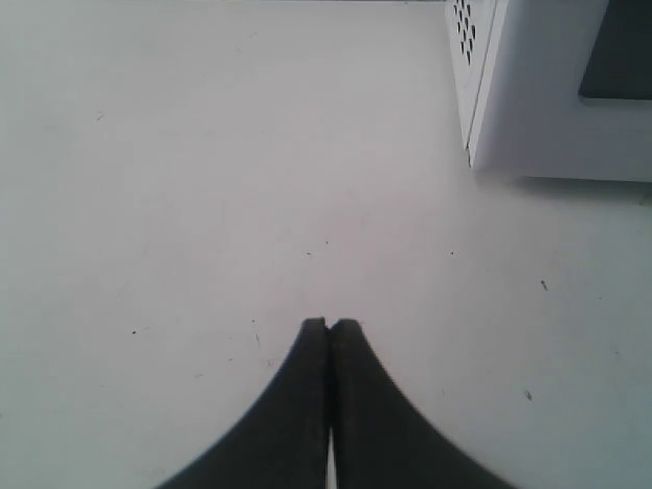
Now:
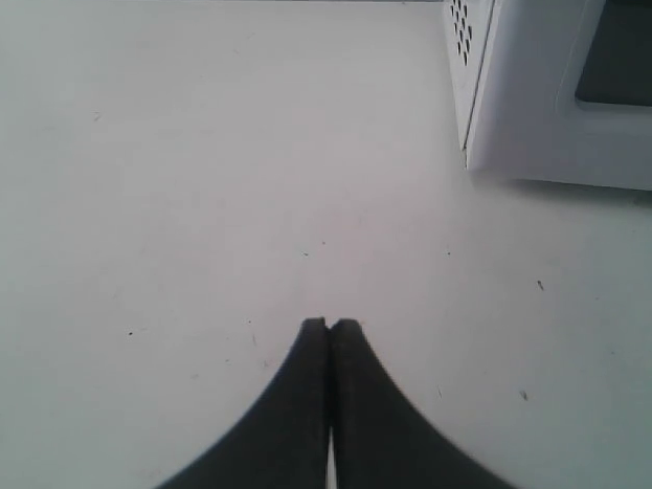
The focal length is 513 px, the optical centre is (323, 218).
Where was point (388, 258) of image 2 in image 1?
[391, 257]
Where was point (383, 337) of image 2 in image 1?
[386, 337]
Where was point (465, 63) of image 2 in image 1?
[468, 62]
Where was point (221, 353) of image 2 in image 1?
[223, 353]
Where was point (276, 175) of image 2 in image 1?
[279, 174]
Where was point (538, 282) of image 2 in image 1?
[541, 282]
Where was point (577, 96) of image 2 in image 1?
[580, 93]
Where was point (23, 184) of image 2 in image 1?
[25, 184]
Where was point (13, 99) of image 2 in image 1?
[15, 99]
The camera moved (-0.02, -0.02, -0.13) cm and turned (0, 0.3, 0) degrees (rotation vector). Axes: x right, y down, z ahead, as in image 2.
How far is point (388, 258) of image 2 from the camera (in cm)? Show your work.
Match in image 1: (391, 257)
Lens distortion: small
Without the rotation = (391, 257) rotated by (0, -0.3, 0) degrees = (388, 257)
Disparity in y = 257 - 258 = -1 px, too small to triangulate
Estimated depth ≈ 32.3 cm
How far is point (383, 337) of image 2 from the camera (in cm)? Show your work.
Match in image 1: (386, 337)
Lens distortion: small
Without the rotation = (386, 337) rotated by (0, -0.3, 0) degrees = (383, 337)
Disparity in x = 383 - 383 = 0 px, too small to triangulate
Estimated depth ≈ 27.7 cm
